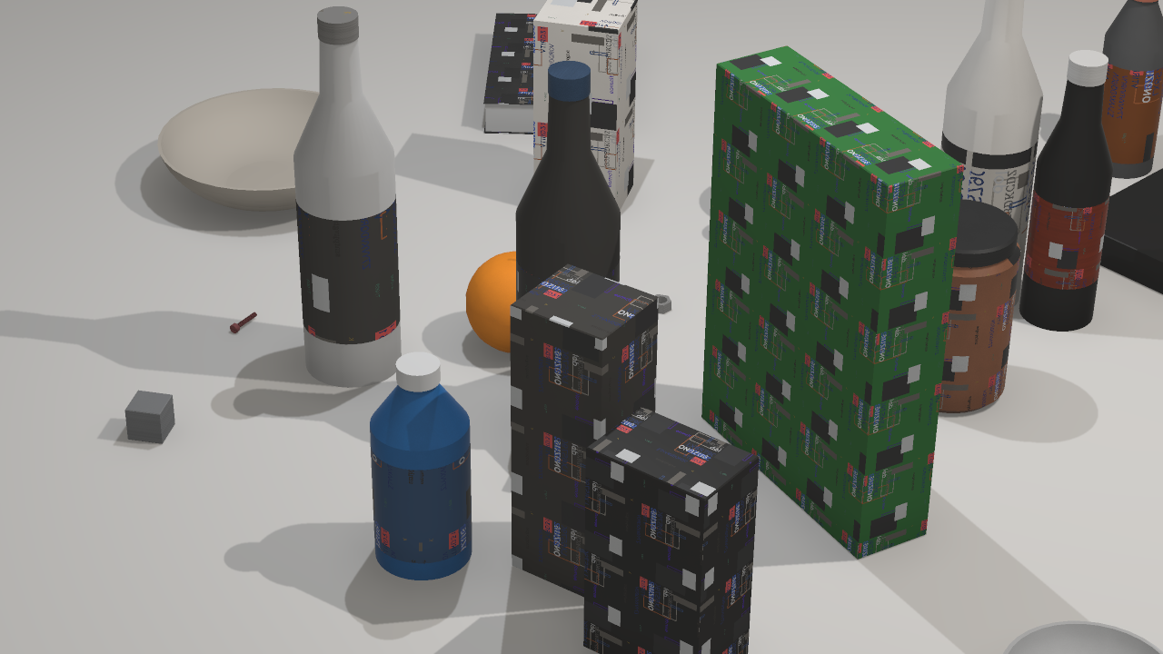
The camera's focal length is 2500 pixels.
Seen from the camera, which is farther off, the bowl at column 239, row 147 or the block at column 150, row 417? The bowl.
Judging from the image, how far is the box at column 828, row 295 from the bowl at column 239, row 147, in meters? ~0.75 m.
Is the camera closer to point column 70, row 232 than to point column 714, row 487? Answer yes or no. No.
depth from camera for the bottle at column 421, row 475
Give it in meters. ~1.70 m.
I'm checking: point column 1092, row 348 further than 3.1 m from the camera? Answer yes or no. No.
How far is the block at column 150, row 417 away from point column 1092, row 348, in meters? ~0.75 m.
How much is the distance from the bottle at column 421, row 475 to point column 546, row 554, in meters? ~0.11 m.
